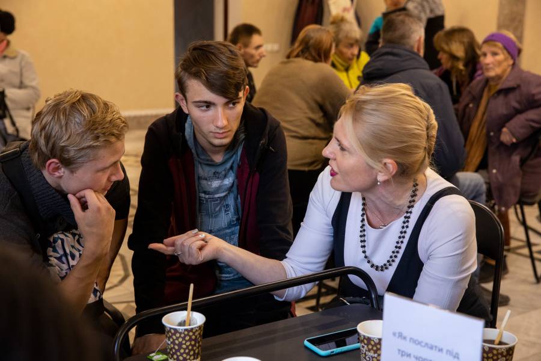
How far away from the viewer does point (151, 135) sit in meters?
2.23

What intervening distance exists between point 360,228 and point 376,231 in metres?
0.06

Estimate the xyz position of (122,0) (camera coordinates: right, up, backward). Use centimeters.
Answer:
(-185, 224, -827)

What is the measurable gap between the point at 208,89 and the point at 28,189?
65cm

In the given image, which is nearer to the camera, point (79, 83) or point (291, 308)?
point (291, 308)

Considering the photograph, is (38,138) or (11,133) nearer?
(38,138)

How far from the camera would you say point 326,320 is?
1556 mm

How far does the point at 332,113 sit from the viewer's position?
11.9 feet

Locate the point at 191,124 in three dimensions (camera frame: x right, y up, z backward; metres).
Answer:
(-0.27, 0.19, -2.27)

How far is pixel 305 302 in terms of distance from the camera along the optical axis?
11.9 feet

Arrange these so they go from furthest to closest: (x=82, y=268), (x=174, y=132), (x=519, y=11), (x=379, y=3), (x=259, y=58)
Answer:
1. (x=379, y=3)
2. (x=519, y=11)
3. (x=259, y=58)
4. (x=174, y=132)
5. (x=82, y=268)

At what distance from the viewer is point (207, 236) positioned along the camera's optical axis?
185 cm

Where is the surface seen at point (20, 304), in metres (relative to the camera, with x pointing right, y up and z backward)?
(-0.17, -0.09, -0.46)

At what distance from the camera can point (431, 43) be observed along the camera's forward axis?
6297 millimetres

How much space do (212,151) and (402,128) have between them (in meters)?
0.75

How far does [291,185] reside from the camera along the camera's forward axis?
3562 millimetres

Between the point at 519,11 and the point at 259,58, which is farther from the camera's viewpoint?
the point at 519,11

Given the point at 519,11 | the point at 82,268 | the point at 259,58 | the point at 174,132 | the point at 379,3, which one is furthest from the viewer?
the point at 379,3

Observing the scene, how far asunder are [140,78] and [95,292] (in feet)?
23.0

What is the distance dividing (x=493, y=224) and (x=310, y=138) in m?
1.63

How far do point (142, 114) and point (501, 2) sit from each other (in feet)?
15.0

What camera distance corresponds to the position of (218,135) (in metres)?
2.13

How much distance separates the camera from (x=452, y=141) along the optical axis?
331 cm
